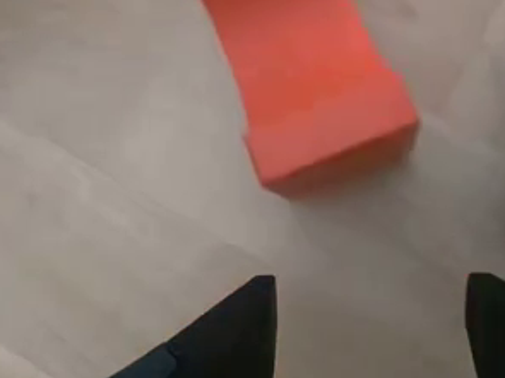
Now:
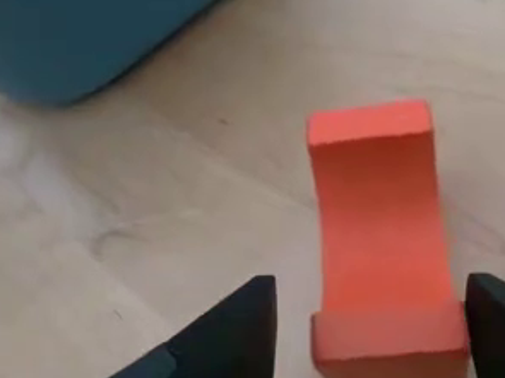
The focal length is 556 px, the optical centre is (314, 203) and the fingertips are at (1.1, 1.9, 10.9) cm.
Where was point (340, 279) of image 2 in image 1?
[255, 80]
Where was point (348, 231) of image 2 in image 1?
[245, 25]
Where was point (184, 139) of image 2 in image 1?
out of view
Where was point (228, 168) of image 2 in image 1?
out of view
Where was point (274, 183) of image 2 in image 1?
out of view
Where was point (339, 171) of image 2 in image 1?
out of view
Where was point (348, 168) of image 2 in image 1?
out of view
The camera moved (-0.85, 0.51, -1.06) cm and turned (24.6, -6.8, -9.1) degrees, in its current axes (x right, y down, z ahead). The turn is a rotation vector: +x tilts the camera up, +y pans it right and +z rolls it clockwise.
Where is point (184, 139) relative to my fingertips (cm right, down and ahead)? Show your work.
Match in image 1: out of view, so can't triangulate
Depth ≈ 17.4 cm
Right of the camera = (x − centre x) × depth ÷ focal length = (184 − 314) × 17.4 ÷ 556 = -4.1 cm
Down from the camera = (y − centre y) × depth ÷ focal length = (139 − 203) × 17.4 ÷ 556 = -2.0 cm
Offset = (right, down, depth) − fingertips = (-4.1, -2.0, 17.4) − (1.1, 1.9, 10.9) = (-5.2, -3.9, 6.5) cm
Is that point where the fingertips would close? no
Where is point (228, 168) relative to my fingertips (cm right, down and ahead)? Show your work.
Match in image 1: out of view, so can't triangulate
Depth ≈ 16.4 cm
Right of the camera = (x − centre x) × depth ÷ focal length = (228 − 314) × 16.4 ÷ 556 = -2.5 cm
Down from the camera = (y − centre y) × depth ÷ focal length = (168 − 203) × 16.4 ÷ 556 = -1.0 cm
Offset = (right, down, depth) − fingertips = (-2.5, -1.0, 16.4) − (1.1, 1.9, 10.9) = (-3.6, -2.9, 5.5) cm
Is that point where the fingertips would close? no
